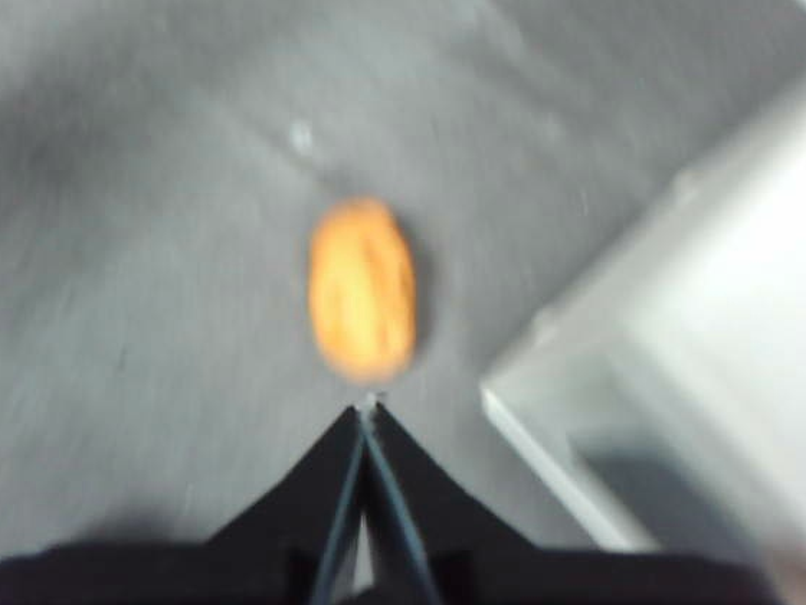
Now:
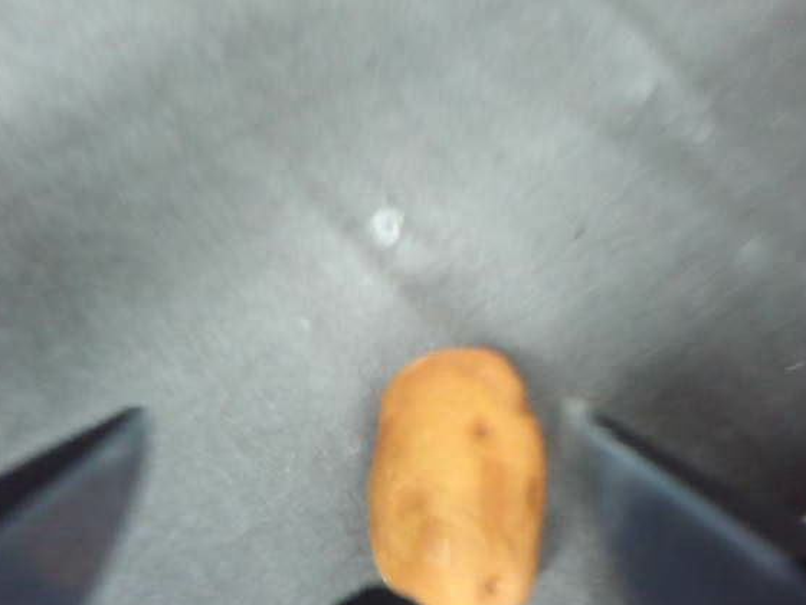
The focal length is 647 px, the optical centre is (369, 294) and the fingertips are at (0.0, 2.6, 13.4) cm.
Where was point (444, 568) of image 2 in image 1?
[355, 332]
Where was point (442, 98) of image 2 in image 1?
[330, 42]
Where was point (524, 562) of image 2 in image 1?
[403, 320]
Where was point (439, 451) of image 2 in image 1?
[347, 268]
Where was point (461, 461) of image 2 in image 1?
[360, 271]
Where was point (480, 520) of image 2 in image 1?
[373, 301]
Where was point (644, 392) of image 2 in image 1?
[482, 225]
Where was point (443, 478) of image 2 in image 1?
[349, 279]
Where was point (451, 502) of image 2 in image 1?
[355, 291]
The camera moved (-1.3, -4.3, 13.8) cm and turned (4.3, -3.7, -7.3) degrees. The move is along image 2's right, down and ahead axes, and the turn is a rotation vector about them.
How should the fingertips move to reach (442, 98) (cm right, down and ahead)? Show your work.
Same point in image 1: (330, 42)
Lens distortion: small
Corrected for the turn = (330, 42) rotated by (-4.3, 3.7, 7.3) degrees = (401, 96)
Parallax in x = 401 - 442 = -41 px
Pixels from centre = 401 - 369 = 32 px
Depth = (focal length · move right - pixels from centre · move ahead) / parallax = (647 · (-1.3) - 32 · 13.8) / (-41) = (-841.1 - 441.6) / (-41) = -1282.7 / (-41) = 31.3 cm
Right of the camera = (x - centre x) · depth / focal length = (442 - 369) · 31.3 / 647 = 3.5 cm
Down from the camera = (y - centre y) · depth / focal length = (98 - 294) · 31.3 / 647 = -9.5 cm
Offset = (right, down, depth) - fingertips = (3.5, -9.5, 31.3) - (0.0, 2.6, 13.4) = (3.5, -12.1, 17.9) cm
Between the fingers? no
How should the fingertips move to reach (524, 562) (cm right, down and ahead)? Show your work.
Same point in image 1: (403, 320)
Lens distortion: small
Corrected for the turn = (403, 320) rotated by (-4.3, 3.7, 7.3) degrees = (439, 376)
Parallax in y = 376 - 562 = -186 px
Pixels from centre = 376 - 294 = 82 px
Depth = (focal length · move down - pixels from centre · move ahead) / parallax = (647 · (-4.3) - 82 · 13.8) / (-186) = (-2782.1 - 1131.6) / (-186) = -3913.7 / (-186) = 21.0 cm
Right of the camera = (x - centre x) · depth / focal length = (524 - 369) · 21.0 / 647 = 5.0 cm
Down from the camera = (y - centre y) · depth / focal length = (562 - 294) · 21.0 / 647 = 8.7 cm
Offset = (right, down, depth) - fingertips = (5.0, 8.7, 21.0) - (0.0, 2.6, 13.4) = (5.0, 6.1, 7.6) cm
Between the fingers? no
